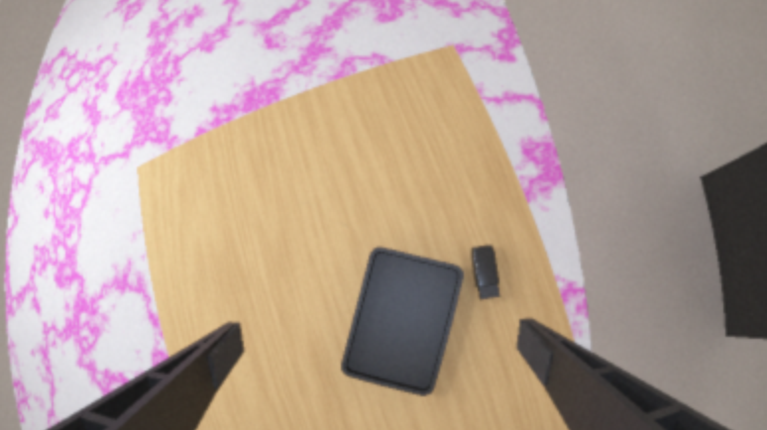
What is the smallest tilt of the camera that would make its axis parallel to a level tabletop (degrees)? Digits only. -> 77
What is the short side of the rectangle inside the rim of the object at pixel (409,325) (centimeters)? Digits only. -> 7.6
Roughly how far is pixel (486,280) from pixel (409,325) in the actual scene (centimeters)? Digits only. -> 7.9
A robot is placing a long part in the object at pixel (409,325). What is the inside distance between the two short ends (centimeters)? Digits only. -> 11.1
